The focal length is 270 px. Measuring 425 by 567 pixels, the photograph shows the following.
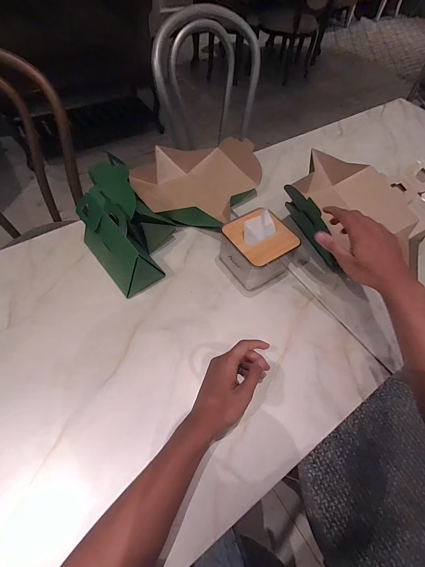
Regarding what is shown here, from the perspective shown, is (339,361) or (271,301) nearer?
(339,361)

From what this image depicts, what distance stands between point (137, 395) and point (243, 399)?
0.544 feet

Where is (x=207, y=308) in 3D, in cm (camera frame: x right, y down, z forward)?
(-1.0, 4.5, 48.7)

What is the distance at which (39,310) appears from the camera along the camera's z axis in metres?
0.471

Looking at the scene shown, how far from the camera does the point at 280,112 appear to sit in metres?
2.433

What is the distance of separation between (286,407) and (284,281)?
9.04 inches

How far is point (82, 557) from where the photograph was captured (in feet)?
0.897

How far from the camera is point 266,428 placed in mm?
390

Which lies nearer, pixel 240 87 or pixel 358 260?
pixel 358 260

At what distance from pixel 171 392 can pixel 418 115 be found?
3.790 ft

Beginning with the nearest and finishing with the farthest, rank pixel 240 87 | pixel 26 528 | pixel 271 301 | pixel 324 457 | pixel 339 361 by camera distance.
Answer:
pixel 26 528 < pixel 339 361 < pixel 271 301 < pixel 324 457 < pixel 240 87

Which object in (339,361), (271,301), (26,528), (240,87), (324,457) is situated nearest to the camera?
(26,528)

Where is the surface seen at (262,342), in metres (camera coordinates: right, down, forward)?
(0.075, 0.088, 0.403)

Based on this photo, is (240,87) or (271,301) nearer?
(271,301)

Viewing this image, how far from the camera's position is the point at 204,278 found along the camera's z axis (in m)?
0.524

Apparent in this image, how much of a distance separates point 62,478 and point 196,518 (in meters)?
0.181

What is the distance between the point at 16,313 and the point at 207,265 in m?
0.349

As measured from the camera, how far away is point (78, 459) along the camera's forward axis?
36.4 cm

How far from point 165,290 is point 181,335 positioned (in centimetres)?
9.5

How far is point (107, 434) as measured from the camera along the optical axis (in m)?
0.382

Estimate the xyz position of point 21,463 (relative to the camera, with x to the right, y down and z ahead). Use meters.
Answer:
(-0.250, 0.235, 0.351)

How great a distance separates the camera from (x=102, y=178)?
1.558 feet

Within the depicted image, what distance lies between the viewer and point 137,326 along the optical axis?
0.464 m
